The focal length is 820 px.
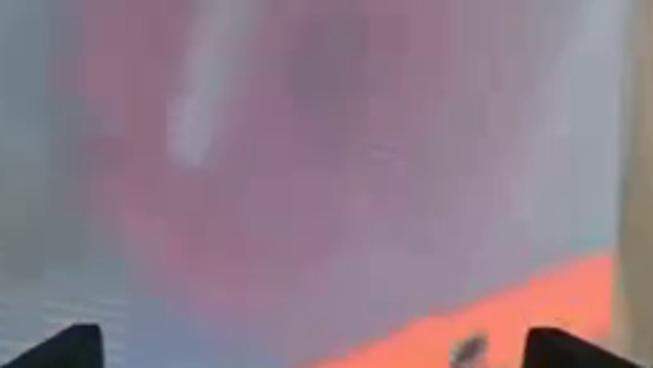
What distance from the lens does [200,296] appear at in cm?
20.7

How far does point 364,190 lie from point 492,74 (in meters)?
0.05

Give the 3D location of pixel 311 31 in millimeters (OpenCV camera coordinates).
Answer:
(-5, -39, 212)

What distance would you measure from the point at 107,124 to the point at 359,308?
87 mm

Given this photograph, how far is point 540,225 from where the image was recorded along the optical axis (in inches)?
10.06

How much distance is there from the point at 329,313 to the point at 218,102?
2.62 inches

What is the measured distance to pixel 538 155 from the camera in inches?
9.88

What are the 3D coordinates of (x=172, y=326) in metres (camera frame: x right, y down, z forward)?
(-0.040, 0.037, 0.204)

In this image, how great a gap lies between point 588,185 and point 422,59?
0.242 ft

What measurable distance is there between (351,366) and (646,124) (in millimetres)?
124

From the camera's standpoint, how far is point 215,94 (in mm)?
202

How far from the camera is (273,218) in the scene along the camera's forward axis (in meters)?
0.21

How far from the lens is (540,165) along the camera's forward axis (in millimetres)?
252

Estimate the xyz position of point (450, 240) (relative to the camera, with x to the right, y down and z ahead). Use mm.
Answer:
(35, 17, 240)

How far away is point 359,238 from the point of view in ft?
0.74

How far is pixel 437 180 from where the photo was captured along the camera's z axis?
0.23m

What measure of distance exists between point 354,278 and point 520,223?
0.06 m

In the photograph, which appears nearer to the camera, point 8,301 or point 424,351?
point 8,301

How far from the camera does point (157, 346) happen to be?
203mm
